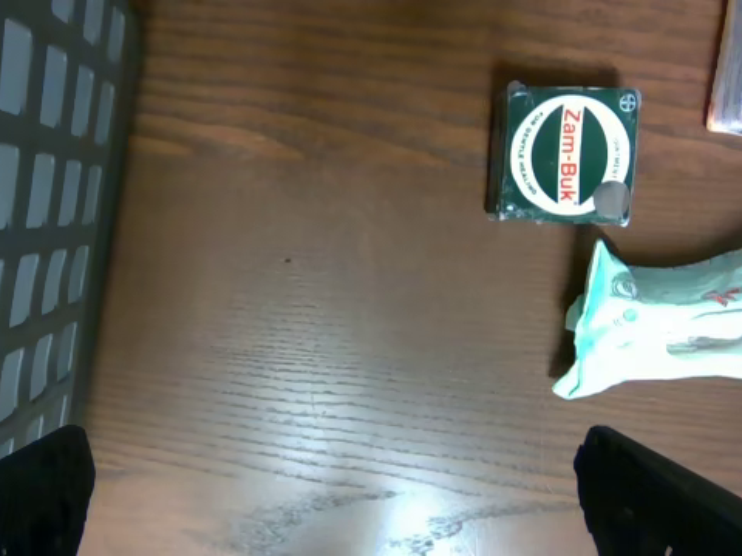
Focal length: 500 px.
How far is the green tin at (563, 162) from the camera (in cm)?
23.0
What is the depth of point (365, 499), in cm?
28.3
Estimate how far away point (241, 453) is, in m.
0.285
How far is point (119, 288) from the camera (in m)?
0.280
